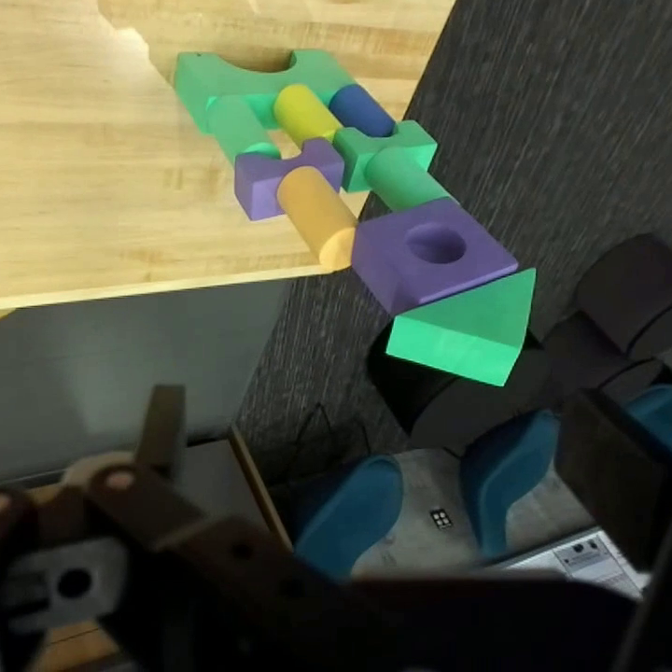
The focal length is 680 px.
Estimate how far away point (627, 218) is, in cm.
307.3
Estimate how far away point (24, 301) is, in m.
0.76
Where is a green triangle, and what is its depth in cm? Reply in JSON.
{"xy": [460, 334], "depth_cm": 38.7}
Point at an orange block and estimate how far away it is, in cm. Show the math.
Location: (315, 208)
Endpoints: (300, 232), (343, 202)
Size in pixels = √((343 − 300)² + (232 − 202)²) = 52 px
Actual size ≈ 3.6 cm
Distance from the camera = focal length × actual size / size in pixels = 680 × 3.6 / 52 = 47.1 cm
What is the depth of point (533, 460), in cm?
341.8
